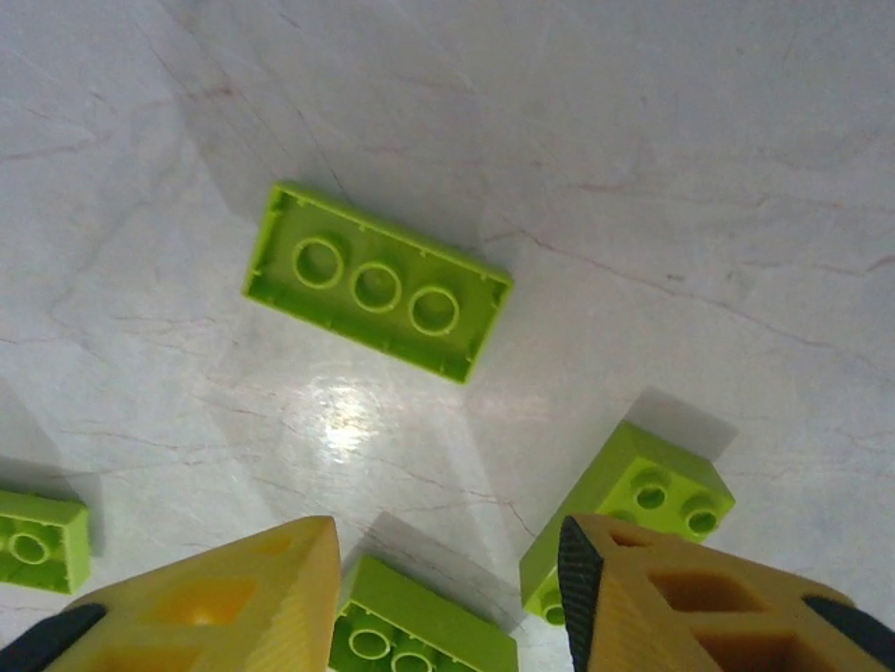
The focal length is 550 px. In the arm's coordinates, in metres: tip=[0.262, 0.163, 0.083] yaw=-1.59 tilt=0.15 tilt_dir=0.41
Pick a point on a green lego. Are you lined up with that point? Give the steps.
Green lego: pixel (45, 535)
Spot straight below the gripper: (463, 379)
Error right in the picture ≈ -0.140 m
Error up in the picture ≈ -0.056 m
Picture right, in the arm's axes = (cos(yaw), sin(yaw)) = (cos(-1.59), sin(-1.59)) = (-0.019, -1.000)
Picture up, in the arm's axes = (-sin(yaw), cos(yaw)) = (1.000, -0.019)
Move = error right · picture right + error up · picture up = -0.140 · (-0.019, -1.000) + (-0.056) · (1.000, -0.019) = (-0.053, 0.141) m
Target = tip + move = (0.262, 0.163) + (-0.053, 0.141) = (0.209, 0.304) m
Distance to move = √((-0.053)² + 0.141²) = 0.151 m
Lined up (within 0.02 m)? 0.151 ≥ 0.02, so no
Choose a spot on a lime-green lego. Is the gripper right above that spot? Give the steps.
Lime-green lego: pixel (333, 266)
Spot straight below the gripper: (463, 379)
Error right in the picture ≈ -0.034 m
Error up in the picture ≈ 0.035 m
Picture right, in the arm's axes = (cos(yaw), sin(yaw)) = (cos(-1.59), sin(-1.59)) = (-0.019, -1.000)
Picture up, in the arm's axes = (-sin(yaw), cos(yaw)) = (1.000, -0.019)
Move = error right · picture right + error up · picture up = -0.034 · (-0.019, -1.000) + 0.035 · (1.000, -0.019) = (0.036, 0.033) m
Target = tip + move = (0.262, 0.163) + (0.036, 0.033) = (0.298, 0.196) m
Distance to move = √(0.036² + 0.033²) = 0.049 m
Lined up (within 0.02 m)? 0.049 ≥ 0.02, so no
